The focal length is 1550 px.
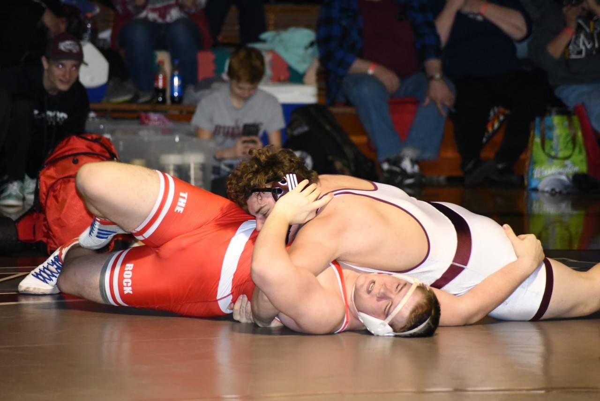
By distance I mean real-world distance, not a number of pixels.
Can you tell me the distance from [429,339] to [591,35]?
917 cm

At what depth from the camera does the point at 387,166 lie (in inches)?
525

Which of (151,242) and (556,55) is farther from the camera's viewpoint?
(556,55)

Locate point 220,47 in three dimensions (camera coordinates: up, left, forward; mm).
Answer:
(1440, 751, 14547)

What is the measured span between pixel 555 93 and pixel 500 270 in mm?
8943

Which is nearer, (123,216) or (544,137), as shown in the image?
(123,216)

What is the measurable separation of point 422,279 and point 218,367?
120cm

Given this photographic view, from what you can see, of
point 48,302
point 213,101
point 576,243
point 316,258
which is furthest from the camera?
point 213,101

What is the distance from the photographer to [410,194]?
11766 mm

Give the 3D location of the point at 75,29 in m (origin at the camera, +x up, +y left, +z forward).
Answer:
(1.46, 1.92, 13.21)

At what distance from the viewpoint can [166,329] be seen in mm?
5105

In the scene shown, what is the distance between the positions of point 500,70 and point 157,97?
10.3 ft

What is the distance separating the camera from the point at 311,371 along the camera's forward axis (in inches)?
164

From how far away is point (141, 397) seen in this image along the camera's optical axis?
12.2ft

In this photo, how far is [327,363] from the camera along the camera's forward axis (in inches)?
170

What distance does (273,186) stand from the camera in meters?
5.04

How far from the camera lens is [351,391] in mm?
3826

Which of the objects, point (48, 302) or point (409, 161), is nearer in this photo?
point (48, 302)

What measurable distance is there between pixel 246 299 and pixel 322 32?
8414 millimetres

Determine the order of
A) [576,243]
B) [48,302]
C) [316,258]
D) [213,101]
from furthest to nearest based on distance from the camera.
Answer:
[213,101], [576,243], [48,302], [316,258]

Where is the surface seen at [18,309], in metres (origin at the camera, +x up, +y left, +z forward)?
(-0.40, 1.03, 5.66)

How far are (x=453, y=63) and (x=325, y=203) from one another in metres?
9.63

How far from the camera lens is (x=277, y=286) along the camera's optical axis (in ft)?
14.6
